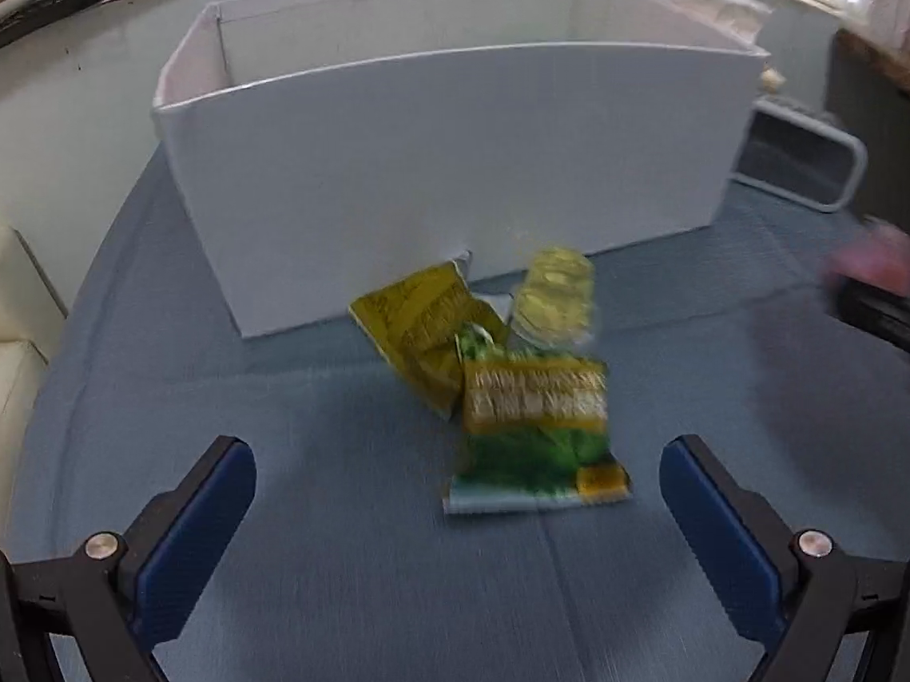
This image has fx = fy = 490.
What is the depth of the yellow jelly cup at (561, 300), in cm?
22.7
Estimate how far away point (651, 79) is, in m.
0.19
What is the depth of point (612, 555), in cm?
15.5
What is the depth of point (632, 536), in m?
0.16
